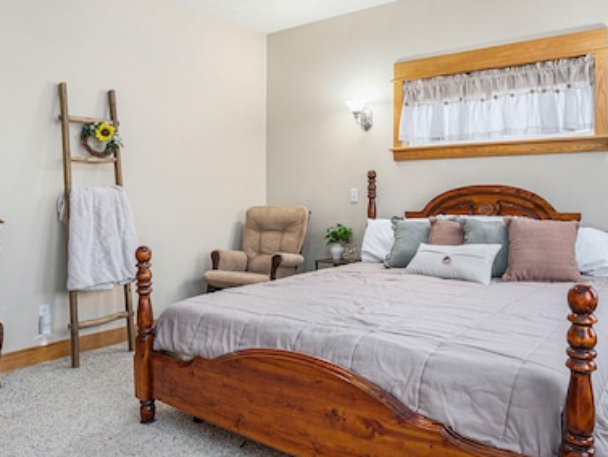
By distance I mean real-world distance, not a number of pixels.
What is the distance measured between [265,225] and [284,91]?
1.40m

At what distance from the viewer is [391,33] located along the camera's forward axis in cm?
447

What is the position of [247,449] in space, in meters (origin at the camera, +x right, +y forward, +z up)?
(-0.25, 2.50, -1.00)

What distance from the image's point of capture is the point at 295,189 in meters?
5.23

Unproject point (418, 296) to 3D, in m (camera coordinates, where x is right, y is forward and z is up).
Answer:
(0.60, 2.74, -0.35)

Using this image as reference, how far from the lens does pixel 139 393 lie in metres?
2.80

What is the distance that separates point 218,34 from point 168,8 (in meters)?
0.56

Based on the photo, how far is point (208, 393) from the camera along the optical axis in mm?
2487

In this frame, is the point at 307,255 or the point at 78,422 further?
the point at 307,255

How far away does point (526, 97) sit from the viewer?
3769 mm

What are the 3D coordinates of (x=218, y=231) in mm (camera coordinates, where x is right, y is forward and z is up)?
(-793, 5047, -19)

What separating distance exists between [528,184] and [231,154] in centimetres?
274

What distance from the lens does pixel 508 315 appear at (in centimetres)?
226

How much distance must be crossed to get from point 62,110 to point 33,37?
1.70ft

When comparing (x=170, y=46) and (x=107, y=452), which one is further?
(x=170, y=46)

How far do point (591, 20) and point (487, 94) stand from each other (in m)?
0.86

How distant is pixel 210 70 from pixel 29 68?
62.4 inches

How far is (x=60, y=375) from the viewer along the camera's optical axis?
11.8ft

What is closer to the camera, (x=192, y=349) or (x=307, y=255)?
(x=192, y=349)

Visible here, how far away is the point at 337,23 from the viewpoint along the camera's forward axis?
190 inches

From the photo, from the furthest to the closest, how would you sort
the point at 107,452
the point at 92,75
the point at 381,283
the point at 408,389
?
the point at 92,75 → the point at 381,283 → the point at 107,452 → the point at 408,389

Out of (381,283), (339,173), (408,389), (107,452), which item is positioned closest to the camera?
(408,389)

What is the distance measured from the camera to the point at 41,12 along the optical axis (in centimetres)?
374
